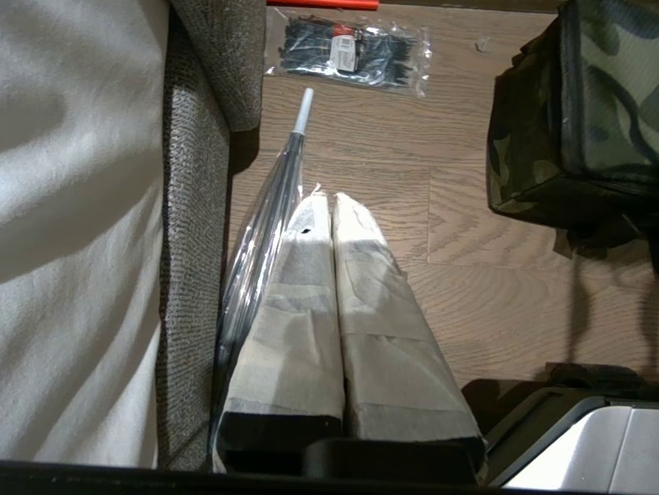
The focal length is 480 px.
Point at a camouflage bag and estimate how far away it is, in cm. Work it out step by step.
Location: (625, 129)
Edges: (623, 0), (623, 242)
Span in pixels = 242 - 0 = 242 px
Physical span ~ 26.5 cm
Depth = focal length * physical span / span in pixels = 480 * 26.5 / 242 = 52.6 cm
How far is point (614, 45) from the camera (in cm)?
48.8
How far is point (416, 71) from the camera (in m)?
0.684
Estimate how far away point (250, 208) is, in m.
0.674
